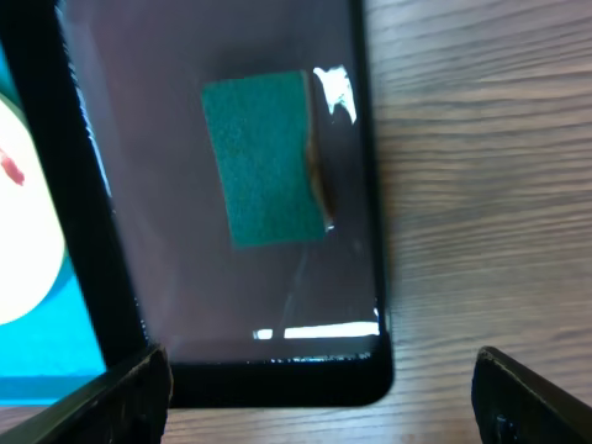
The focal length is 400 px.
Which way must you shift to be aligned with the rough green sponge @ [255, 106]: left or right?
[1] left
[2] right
[1] left
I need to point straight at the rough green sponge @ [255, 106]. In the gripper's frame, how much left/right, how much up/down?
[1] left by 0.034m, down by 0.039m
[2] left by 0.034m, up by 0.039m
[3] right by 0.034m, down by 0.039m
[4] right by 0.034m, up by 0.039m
[2] left by 0.034m, up by 0.039m
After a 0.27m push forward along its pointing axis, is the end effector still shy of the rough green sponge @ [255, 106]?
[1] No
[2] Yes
[1] No
